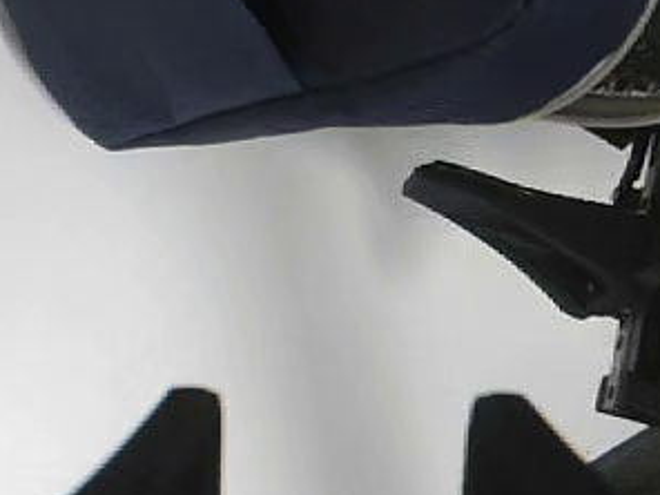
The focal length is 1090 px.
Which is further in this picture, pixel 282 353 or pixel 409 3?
pixel 282 353

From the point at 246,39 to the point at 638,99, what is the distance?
0.310 feet

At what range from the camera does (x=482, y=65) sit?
0.20m

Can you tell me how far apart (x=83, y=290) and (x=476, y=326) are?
0.16 meters

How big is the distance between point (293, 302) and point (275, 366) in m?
0.02

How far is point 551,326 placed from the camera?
17.89 inches

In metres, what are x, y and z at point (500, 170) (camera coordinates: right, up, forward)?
(0.067, 0.030, 0.432)

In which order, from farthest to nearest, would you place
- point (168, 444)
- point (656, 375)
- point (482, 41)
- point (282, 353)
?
point (282, 353)
point (656, 375)
point (482, 41)
point (168, 444)

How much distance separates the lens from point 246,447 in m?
0.39

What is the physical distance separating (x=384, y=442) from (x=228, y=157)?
12.7 cm

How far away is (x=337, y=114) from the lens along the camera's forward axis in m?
0.23

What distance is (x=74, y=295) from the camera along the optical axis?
0.35 m

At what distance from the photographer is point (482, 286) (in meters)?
0.43

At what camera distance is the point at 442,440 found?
0.43 metres

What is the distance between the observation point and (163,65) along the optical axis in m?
0.26

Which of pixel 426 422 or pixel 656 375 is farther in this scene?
pixel 426 422

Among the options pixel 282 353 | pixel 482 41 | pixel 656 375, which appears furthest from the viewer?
pixel 282 353

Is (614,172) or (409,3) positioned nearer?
(409,3)

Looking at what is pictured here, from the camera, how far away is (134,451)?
10.0 centimetres

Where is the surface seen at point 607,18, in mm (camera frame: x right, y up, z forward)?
(48, 40, 191)

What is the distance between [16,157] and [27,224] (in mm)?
21

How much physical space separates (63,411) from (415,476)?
0.476ft

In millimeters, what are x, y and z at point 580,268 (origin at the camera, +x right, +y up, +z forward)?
(66, -6, 287)
